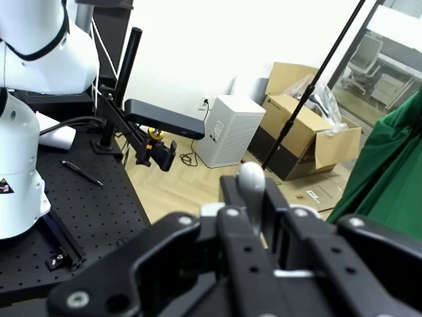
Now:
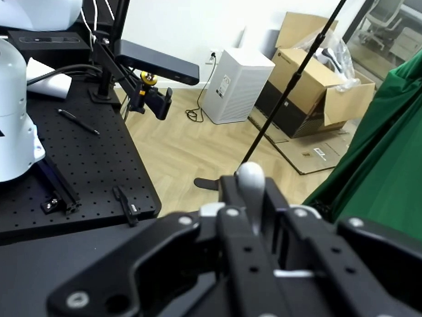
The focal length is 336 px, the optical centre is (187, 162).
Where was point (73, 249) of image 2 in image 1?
hidden
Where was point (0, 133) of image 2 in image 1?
[10, 190]
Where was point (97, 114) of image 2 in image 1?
[100, 164]
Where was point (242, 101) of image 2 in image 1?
[235, 145]
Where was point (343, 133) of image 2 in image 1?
[334, 175]
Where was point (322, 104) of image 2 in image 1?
[313, 148]
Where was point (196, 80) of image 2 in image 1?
[201, 135]
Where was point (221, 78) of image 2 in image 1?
[214, 124]
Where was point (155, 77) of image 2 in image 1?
[162, 133]
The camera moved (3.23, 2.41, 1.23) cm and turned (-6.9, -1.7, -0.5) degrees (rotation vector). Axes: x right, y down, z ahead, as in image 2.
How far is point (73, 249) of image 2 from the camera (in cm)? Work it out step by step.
In image 1: hidden, so can't triangulate
Estimated depth ≈ 61.4 cm
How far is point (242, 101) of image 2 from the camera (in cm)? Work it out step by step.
In image 1: (235, 145)
Lens distortion: small
Corrected for the turn = (235, 145) rotated by (6.9, 1.7, 0.5) degrees = (246, 104)
Disparity in x = 246 - 242 = 4 px, too small to triangulate
Estimated depth ≈ 245.4 cm
